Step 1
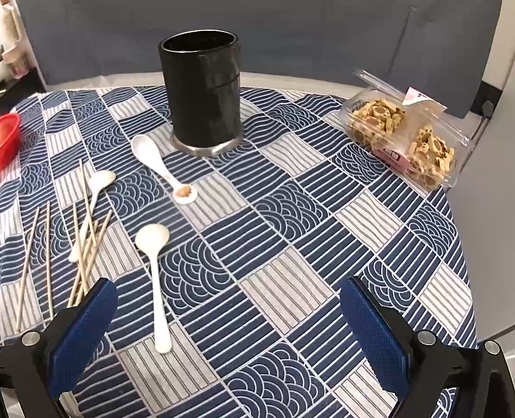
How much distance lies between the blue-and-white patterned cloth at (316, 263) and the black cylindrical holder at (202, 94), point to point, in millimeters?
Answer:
approx. 245mm
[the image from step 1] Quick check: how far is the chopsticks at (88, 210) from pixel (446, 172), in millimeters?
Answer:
approx. 521mm
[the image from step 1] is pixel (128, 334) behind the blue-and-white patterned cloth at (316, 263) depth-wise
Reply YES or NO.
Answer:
NO
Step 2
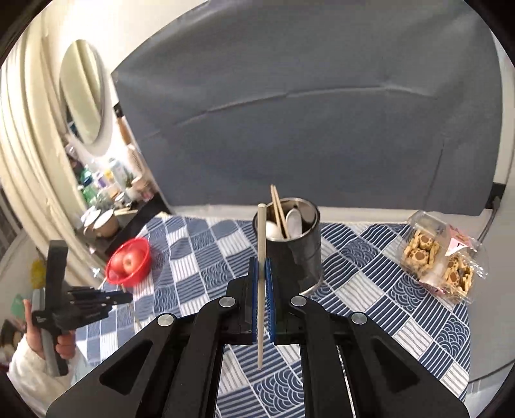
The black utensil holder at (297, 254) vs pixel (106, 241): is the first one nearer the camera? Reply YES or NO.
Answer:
YES
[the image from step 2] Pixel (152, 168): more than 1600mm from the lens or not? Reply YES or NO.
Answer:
NO
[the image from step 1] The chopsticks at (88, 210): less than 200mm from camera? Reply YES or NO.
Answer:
NO
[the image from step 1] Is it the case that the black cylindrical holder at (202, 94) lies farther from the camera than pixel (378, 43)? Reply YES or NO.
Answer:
NO
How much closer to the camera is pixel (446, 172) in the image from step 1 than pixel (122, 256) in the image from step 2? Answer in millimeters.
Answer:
122mm
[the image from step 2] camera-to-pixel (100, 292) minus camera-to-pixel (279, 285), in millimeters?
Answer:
approx. 130mm
